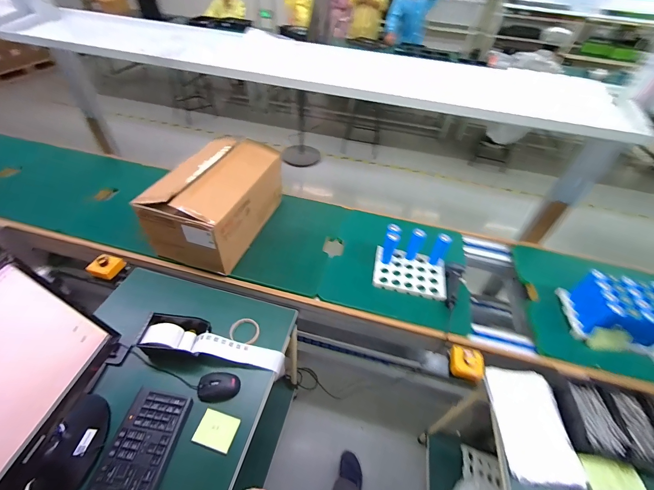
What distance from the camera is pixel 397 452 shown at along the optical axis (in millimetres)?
1266

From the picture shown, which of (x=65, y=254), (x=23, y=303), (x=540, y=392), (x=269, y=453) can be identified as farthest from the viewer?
(x=65, y=254)

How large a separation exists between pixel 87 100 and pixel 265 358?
1332mm

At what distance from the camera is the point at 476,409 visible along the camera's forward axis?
1263 millimetres

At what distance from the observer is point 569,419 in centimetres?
78.8

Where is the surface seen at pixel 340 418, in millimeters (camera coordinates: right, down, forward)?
(63, 805, 1372)

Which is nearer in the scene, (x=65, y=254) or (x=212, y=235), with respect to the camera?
(x=212, y=235)

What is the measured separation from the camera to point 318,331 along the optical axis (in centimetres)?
124.4

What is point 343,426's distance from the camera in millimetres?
1345

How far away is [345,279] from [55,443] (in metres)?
0.850

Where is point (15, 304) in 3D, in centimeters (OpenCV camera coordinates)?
(-62.3, 12.0, 59.3)

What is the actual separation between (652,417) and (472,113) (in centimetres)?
92.5

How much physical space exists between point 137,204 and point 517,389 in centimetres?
125.0

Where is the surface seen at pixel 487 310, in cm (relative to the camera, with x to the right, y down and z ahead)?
(84.1, 34.4, 155.2)

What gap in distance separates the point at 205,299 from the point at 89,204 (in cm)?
126.5

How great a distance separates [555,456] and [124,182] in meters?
2.187

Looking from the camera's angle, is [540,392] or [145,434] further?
[540,392]

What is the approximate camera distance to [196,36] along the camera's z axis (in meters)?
1.055

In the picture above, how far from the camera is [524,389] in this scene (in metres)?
0.865

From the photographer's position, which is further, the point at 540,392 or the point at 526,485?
the point at 540,392

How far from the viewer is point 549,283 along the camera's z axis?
108.0 centimetres

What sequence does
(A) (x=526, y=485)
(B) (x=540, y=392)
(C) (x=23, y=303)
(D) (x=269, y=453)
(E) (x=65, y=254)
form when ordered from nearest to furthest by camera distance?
(C) (x=23, y=303) → (A) (x=526, y=485) → (B) (x=540, y=392) → (D) (x=269, y=453) → (E) (x=65, y=254)

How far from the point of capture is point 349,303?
101.1cm
